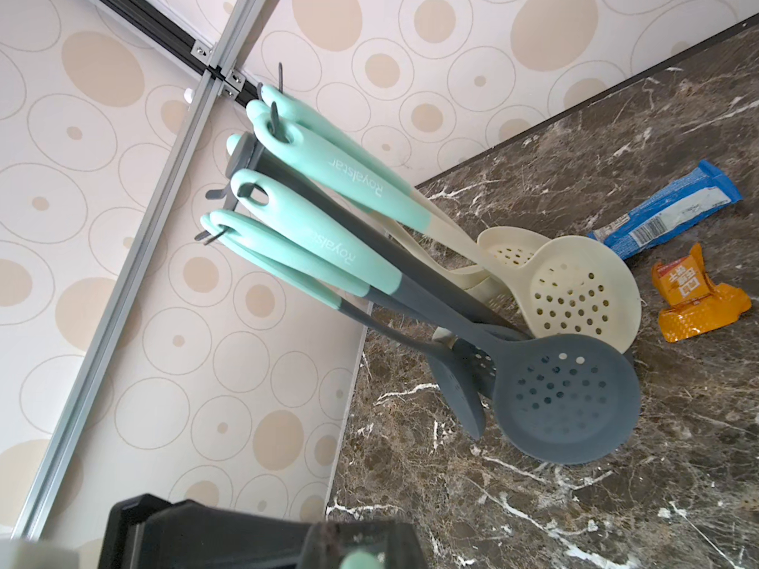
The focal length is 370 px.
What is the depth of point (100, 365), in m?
0.527
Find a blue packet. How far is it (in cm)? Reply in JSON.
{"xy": [700, 193], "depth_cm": 37.0}
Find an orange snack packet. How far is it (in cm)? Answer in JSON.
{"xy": [708, 304], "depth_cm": 34.6}
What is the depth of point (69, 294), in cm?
52.9
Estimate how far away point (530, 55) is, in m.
0.535
